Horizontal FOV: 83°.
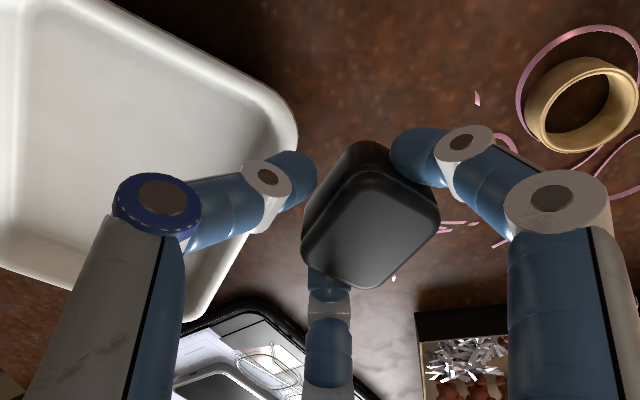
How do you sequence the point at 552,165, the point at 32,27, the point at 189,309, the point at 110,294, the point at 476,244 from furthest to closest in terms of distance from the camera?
the point at 189,309 → the point at 476,244 → the point at 552,165 → the point at 32,27 → the point at 110,294

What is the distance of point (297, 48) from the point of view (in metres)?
0.19

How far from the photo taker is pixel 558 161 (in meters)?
0.22

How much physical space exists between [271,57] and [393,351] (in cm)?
27.8

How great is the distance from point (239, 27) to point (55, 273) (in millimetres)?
223

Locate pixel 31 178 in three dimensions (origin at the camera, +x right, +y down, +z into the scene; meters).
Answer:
(-0.188, -0.014, 0.238)

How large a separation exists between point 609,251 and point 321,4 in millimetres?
160

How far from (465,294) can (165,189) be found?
26.8 centimetres

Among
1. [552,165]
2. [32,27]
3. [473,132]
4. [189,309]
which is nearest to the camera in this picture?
[473,132]

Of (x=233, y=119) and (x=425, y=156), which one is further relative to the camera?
(x=233, y=119)

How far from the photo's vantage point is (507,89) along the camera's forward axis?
194 mm

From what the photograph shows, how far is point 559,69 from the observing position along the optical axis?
0.596ft

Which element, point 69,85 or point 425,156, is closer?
point 425,156

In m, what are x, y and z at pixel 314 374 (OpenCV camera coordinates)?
(-0.002, 0.061, 0.127)

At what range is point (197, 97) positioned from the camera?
0.20 metres

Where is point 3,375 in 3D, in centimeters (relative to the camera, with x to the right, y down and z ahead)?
(-157.2, 87.2, 181.0)

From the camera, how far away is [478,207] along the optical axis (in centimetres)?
8.9

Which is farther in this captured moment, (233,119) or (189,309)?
(189,309)

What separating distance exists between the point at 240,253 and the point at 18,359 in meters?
0.30

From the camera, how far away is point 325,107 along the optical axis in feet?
0.67

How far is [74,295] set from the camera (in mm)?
61

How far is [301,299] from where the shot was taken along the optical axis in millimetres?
302
